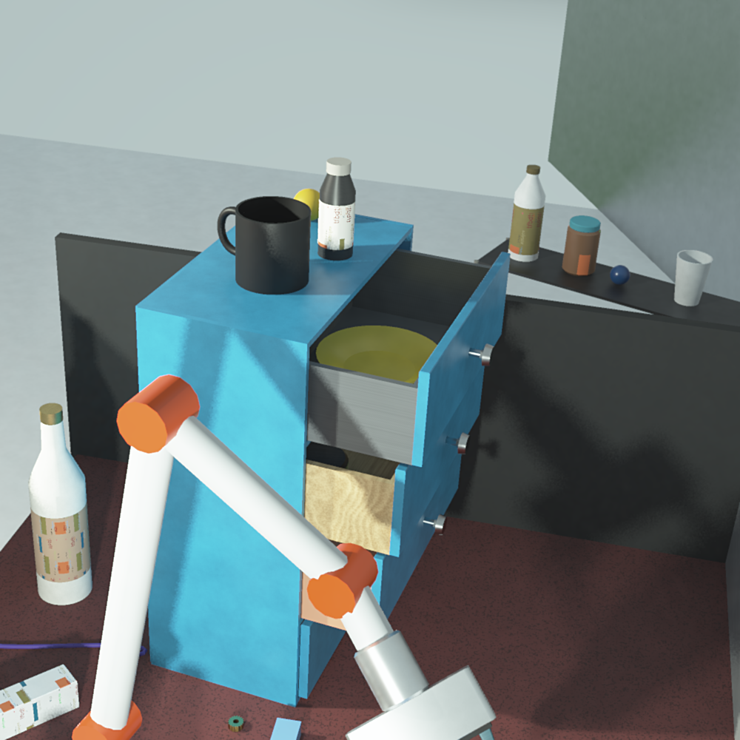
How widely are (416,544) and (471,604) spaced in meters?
0.228

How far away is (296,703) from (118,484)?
1.901 ft

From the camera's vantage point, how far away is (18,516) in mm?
3484

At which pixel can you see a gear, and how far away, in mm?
[235, 724], 1591 mm

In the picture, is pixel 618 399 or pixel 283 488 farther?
pixel 618 399

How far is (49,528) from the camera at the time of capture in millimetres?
1723

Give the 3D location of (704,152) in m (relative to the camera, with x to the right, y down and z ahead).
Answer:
(1.269, -0.826, 4.781)

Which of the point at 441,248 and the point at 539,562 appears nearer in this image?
the point at 539,562

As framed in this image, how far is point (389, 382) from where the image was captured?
1.380 meters

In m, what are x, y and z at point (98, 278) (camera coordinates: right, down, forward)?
(-0.421, -0.142, 1.956)

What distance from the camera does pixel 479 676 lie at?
5.589 feet

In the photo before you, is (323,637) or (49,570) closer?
(323,637)

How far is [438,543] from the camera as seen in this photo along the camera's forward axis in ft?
6.433

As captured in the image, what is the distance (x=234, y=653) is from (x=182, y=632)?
7.5 cm

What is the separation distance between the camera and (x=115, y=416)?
2073 millimetres

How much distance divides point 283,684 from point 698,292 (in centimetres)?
142.0

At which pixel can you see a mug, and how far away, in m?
(269, 245), 1.452 m

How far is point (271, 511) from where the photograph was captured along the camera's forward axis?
4.027 ft

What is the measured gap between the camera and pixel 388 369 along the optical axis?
1596mm
